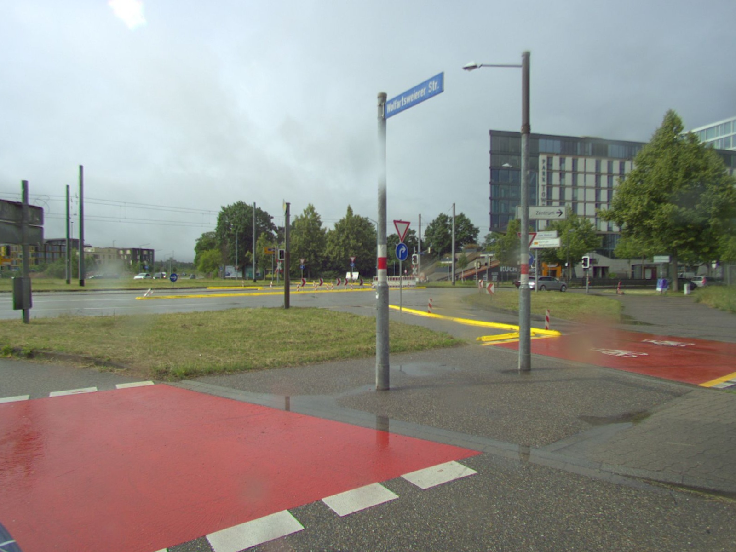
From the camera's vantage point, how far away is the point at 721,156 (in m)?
37.6

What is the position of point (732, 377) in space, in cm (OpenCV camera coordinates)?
(496, 135, 670)

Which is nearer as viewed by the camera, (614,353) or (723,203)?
(614,353)

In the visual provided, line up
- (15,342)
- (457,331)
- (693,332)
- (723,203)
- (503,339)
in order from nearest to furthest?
(15,342) → (503,339) → (457,331) → (693,332) → (723,203)

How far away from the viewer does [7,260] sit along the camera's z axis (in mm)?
75016

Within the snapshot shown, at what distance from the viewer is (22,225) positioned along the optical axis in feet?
33.8

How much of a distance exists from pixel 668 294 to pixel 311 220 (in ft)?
178

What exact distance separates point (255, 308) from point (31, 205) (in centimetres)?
703

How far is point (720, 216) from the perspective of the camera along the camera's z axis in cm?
3602

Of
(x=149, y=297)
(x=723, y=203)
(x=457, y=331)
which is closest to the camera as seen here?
(x=457, y=331)

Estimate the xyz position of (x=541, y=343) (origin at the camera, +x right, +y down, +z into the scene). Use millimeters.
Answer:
(3506, 1344, 9634)

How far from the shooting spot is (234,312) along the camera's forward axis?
1452cm

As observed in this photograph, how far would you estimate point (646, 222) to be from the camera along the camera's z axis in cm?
3733

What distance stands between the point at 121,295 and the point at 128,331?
56.4 ft

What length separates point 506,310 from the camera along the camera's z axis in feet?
60.7

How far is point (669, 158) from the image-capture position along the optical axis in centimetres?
3792

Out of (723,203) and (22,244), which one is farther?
(723,203)

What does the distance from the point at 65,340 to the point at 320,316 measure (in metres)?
6.51

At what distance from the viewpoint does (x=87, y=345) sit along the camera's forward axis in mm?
7565

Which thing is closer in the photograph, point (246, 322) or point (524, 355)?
point (524, 355)

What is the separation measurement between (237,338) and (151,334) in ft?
6.09

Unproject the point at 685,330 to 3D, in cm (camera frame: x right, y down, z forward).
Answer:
(845, 142, 1298)

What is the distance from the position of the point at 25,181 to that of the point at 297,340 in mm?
7863
